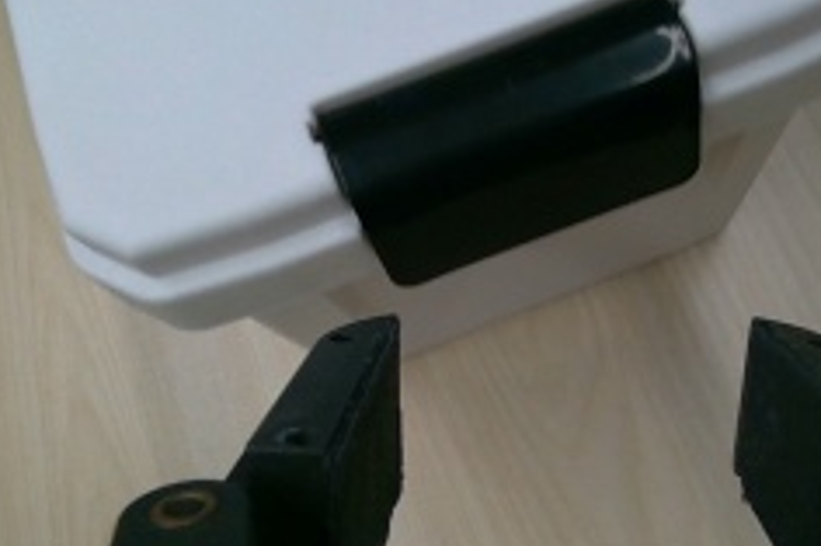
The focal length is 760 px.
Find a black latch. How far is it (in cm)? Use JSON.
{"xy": [509, 126], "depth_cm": 13.5}
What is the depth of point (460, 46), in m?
0.138
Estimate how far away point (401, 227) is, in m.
0.139
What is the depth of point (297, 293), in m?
0.154
